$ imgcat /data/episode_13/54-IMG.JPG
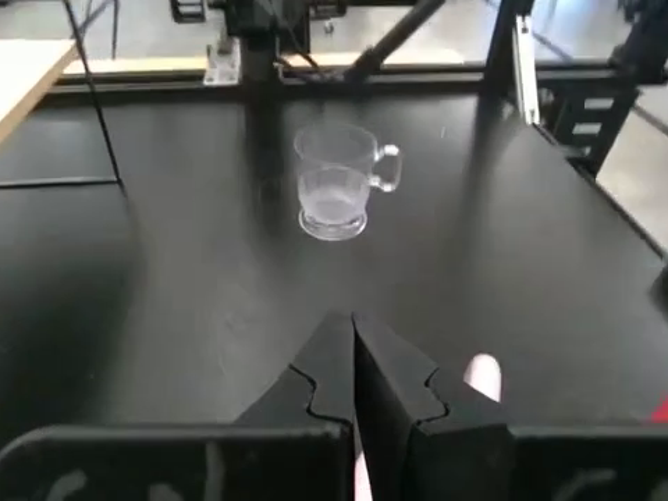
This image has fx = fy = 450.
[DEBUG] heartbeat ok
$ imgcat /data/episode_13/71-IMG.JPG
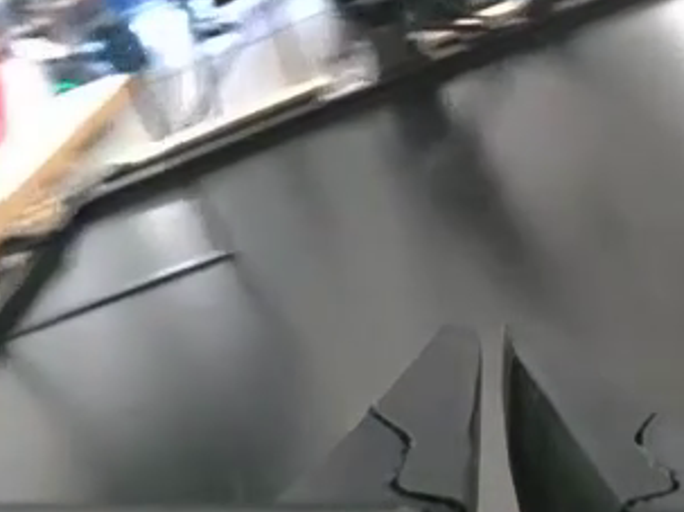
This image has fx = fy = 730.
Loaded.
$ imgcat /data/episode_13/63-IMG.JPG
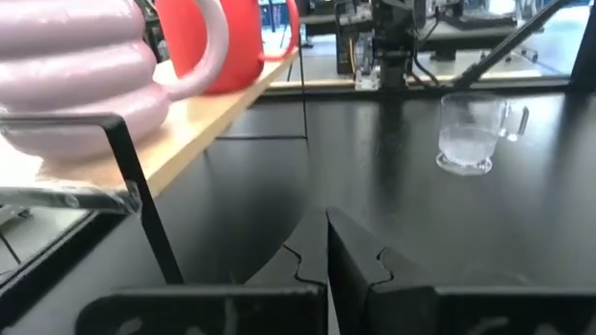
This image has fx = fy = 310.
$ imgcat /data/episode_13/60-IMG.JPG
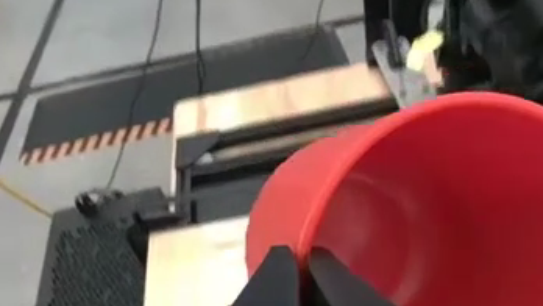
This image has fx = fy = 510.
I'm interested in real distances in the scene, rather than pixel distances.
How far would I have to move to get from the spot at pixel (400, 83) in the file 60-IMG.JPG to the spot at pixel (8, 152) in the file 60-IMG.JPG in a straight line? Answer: About 80.3 inches.
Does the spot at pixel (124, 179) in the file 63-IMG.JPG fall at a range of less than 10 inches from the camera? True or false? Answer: True.
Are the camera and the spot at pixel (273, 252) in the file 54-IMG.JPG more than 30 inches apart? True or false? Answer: False.
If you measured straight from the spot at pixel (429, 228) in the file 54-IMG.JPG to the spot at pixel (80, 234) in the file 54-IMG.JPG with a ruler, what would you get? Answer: About 13.3 inches.
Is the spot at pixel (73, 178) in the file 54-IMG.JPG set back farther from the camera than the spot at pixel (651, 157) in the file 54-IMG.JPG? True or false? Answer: False.
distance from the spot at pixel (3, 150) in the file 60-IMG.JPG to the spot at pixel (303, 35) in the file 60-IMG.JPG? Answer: About 58.6 inches.
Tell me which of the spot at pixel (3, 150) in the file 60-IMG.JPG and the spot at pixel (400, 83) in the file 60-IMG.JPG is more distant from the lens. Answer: The spot at pixel (3, 150) in the file 60-IMG.JPG.
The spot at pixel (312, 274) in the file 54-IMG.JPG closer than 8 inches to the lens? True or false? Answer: False.
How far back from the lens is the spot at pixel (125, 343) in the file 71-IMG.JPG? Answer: About 19.8 inches.
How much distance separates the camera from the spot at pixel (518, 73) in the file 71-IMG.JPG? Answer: About 24.2 inches.
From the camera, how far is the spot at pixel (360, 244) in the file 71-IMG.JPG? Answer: About 18.8 inches.
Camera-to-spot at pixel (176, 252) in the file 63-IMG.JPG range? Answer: About 12.5 inches.
